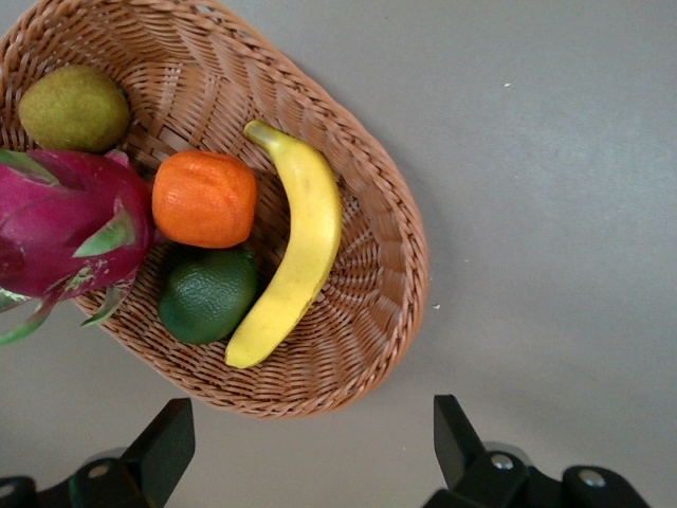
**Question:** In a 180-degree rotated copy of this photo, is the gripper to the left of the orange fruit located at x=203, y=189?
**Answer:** Yes.

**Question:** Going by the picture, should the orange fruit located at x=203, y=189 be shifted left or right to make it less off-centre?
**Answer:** Right.

